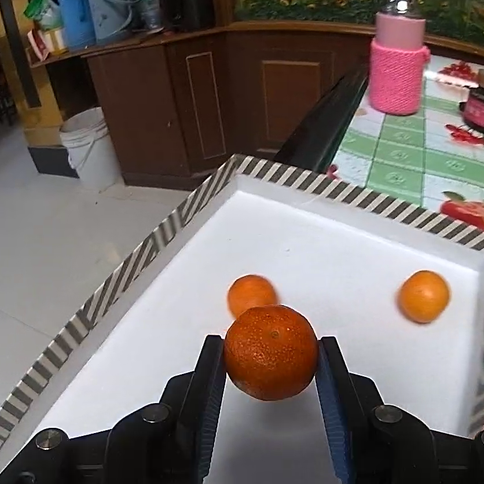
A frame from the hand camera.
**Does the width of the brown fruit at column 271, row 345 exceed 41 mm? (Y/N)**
N

